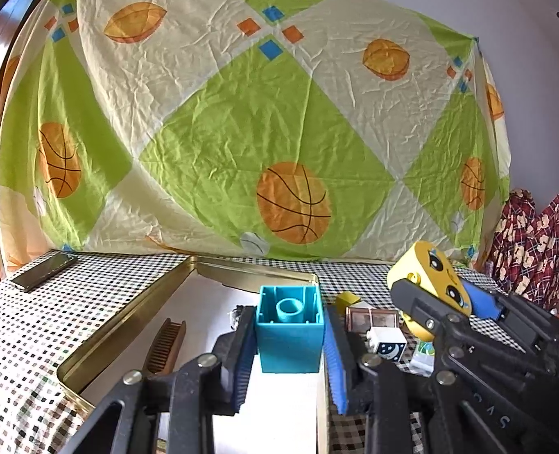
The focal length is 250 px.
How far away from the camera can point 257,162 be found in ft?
1.477

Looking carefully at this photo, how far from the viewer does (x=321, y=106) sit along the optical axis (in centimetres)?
44.8

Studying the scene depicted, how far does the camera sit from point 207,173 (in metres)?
0.438

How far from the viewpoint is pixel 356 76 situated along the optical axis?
17.63 inches

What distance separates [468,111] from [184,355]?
0.862m

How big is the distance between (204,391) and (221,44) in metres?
0.521

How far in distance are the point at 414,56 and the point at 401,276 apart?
0.630m

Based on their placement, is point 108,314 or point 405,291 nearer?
point 405,291

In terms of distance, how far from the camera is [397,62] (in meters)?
0.457

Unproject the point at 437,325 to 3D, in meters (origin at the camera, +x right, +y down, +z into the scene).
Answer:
(0.077, 0.046, 0.097)

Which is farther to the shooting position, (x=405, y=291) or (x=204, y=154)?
(x=204, y=154)

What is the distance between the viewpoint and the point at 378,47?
44.0 centimetres

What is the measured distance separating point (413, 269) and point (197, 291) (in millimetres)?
289

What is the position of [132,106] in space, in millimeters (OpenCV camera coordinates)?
(-275, -232, 372)

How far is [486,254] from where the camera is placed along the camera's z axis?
26.37 inches

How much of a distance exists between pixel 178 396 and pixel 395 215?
0.572 metres

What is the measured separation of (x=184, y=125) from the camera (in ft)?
1.330

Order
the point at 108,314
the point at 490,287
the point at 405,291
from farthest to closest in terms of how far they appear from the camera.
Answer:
the point at 490,287 > the point at 108,314 > the point at 405,291

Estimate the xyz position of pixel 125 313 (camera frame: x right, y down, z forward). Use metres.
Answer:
(-0.154, 0.082, 0.204)

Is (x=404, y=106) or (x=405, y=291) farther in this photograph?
(x=404, y=106)

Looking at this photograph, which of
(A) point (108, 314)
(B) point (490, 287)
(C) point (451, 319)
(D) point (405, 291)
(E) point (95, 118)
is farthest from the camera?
(B) point (490, 287)

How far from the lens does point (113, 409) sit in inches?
1.84

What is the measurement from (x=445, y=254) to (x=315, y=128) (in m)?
0.497
